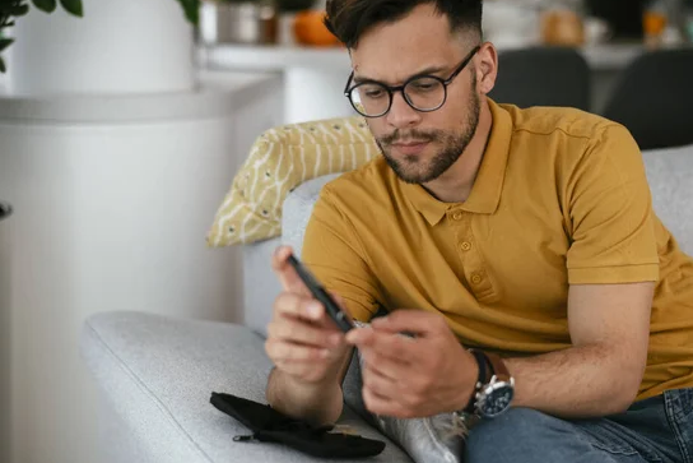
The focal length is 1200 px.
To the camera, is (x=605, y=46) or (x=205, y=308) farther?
(x=605, y=46)

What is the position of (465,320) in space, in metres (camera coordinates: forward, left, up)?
(1.82, -0.18, -0.14)

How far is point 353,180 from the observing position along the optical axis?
6.14 ft

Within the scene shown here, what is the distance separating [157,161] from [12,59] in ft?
1.40

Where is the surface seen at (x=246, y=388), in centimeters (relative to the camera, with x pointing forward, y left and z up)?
(187, 16, -24)

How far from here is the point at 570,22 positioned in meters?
5.04

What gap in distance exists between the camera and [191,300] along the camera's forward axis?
2.71m

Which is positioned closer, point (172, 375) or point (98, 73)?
point (172, 375)

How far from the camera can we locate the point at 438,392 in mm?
1480

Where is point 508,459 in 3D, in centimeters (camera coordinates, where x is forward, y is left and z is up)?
(149, -20, -28)

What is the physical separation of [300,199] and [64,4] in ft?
2.10

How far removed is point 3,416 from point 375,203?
111cm

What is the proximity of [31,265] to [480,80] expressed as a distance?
123 cm

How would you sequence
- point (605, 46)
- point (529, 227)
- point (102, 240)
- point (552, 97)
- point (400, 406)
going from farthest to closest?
point (605, 46) > point (552, 97) > point (102, 240) > point (529, 227) > point (400, 406)

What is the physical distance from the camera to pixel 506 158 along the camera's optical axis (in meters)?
1.81

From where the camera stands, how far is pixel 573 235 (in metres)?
1.73

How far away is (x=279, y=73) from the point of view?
13.7 feet

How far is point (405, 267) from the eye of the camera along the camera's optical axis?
1.81m

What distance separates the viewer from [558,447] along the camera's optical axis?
4.87 feet

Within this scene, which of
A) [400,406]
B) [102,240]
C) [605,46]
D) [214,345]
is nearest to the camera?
[400,406]

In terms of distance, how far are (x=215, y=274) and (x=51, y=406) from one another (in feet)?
1.54

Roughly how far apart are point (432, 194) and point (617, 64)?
10.9 feet

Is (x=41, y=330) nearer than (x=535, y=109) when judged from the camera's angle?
No
